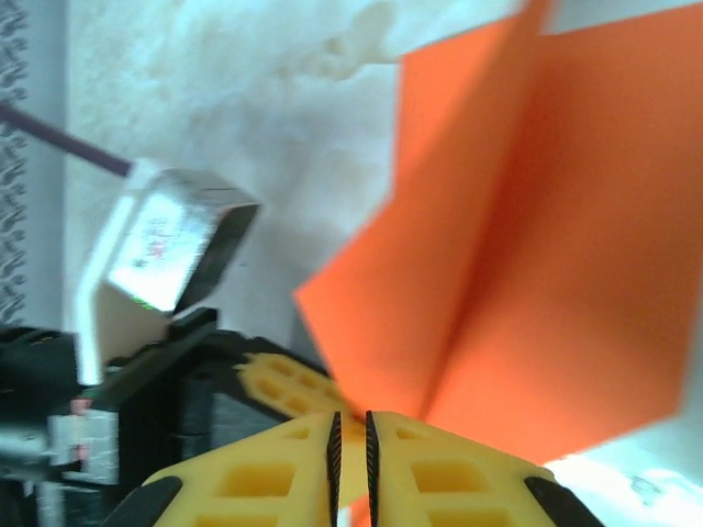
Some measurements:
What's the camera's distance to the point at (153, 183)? 130 millimetres.
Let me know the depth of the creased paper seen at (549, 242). 124 millimetres.
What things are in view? An orange sheet of paper, yellow gripper fingers, a second gripper with a boxy white and silver device and a dark cable, and a pale, stained surface.
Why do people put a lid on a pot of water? A lid traps heat and steam, so the water boils faster.
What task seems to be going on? Folding or handling paper
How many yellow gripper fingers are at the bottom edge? Two
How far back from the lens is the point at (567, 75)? 119 millimetres.
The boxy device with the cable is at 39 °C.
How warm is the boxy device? 39 °C
